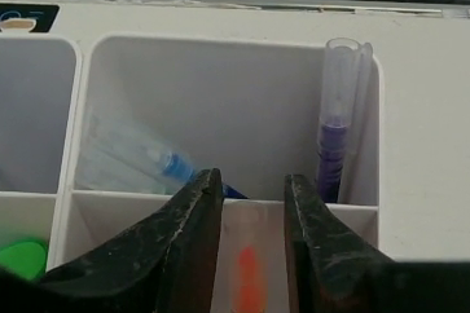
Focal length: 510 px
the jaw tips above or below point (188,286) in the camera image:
Above
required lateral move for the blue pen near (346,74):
Right
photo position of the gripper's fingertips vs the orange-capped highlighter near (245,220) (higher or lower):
Higher
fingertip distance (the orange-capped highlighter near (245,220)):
1.6 centimeters
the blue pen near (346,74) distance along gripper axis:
3.9 centimeters
